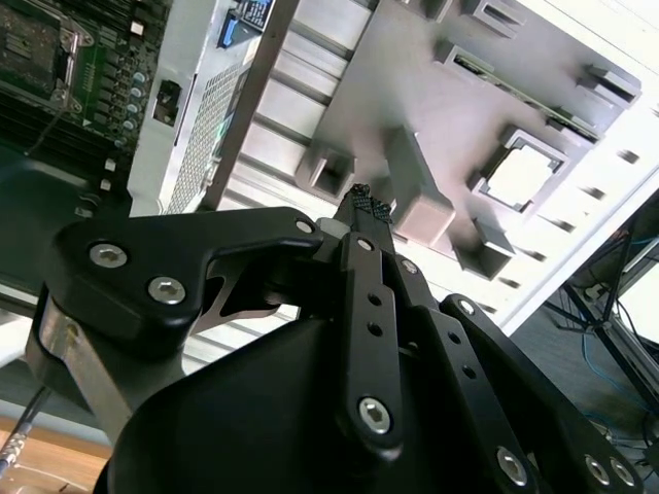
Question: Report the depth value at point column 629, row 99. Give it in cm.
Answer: 30.6 centimeters.

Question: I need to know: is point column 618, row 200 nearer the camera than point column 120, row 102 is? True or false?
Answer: False.

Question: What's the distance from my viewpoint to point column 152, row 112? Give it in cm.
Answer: 18.4 centimeters.

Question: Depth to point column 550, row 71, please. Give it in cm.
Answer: 31.8 centimeters.

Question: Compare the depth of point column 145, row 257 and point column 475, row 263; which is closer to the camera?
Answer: Point column 145, row 257.

